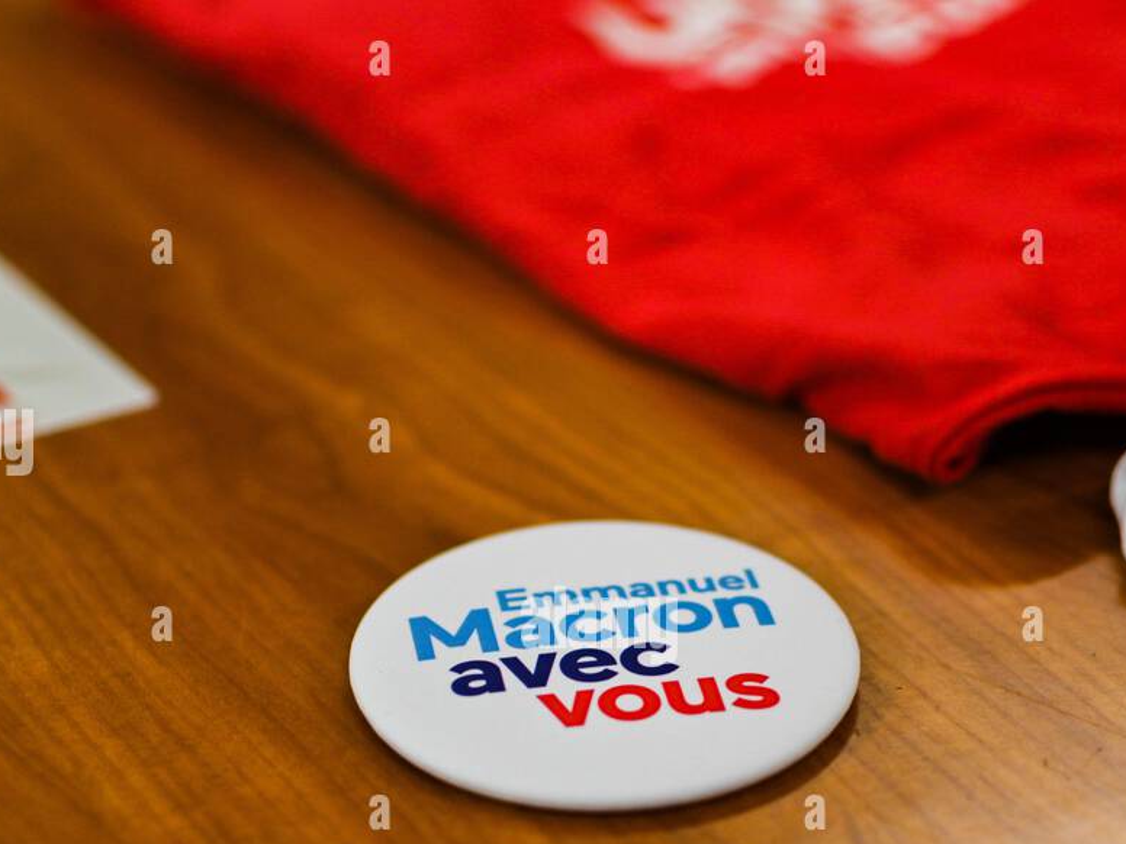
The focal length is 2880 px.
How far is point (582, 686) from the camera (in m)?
0.313
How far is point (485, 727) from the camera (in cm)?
30.8
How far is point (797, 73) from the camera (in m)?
0.407
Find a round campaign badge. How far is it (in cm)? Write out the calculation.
Location: (604, 664)
Endpoints: (351, 669), (861, 664)
Apparent span = √((861 − 351)² + (669 − 664)²) = 510 px
Physical span ≈ 5.6 cm
Depth = focal length × physical span ÷ apparent span = 2880 × 5.6 ÷ 510 = 31.6 cm
